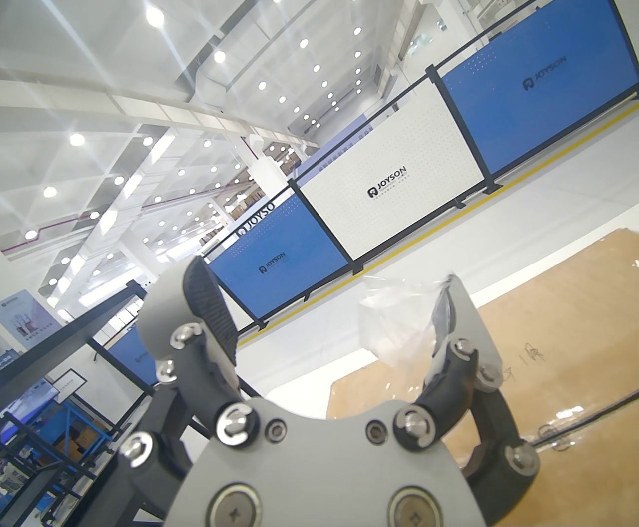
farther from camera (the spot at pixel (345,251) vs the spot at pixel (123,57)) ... the spot at pixel (123,57)
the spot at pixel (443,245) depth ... 194 centimetres
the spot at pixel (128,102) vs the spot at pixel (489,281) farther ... the spot at pixel (128,102)
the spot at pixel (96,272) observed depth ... 429 centimetres
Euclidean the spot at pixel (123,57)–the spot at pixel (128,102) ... 58 centimetres
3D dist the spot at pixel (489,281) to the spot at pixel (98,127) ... 507 centimetres
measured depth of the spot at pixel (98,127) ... 320 centimetres
